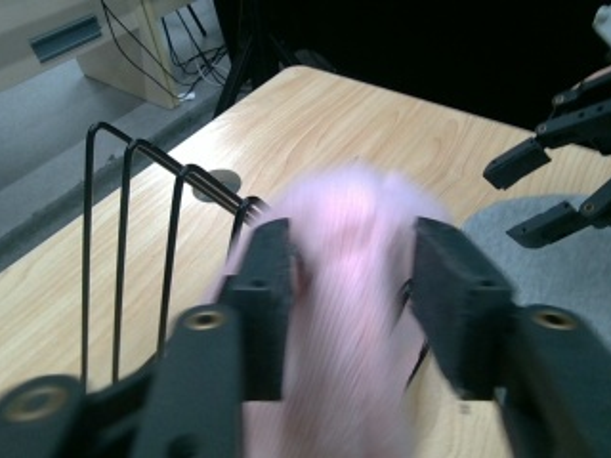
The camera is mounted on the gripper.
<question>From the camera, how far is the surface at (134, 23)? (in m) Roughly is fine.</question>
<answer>1.36 meters</answer>
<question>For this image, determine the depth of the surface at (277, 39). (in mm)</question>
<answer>1357 millimeters</answer>
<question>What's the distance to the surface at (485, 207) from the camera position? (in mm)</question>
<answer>381 millimeters</answer>
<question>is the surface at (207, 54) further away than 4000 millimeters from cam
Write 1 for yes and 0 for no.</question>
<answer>0</answer>
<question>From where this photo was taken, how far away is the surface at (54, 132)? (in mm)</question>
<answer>1517 millimeters</answer>
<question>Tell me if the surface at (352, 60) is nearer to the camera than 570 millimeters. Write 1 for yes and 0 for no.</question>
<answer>0</answer>
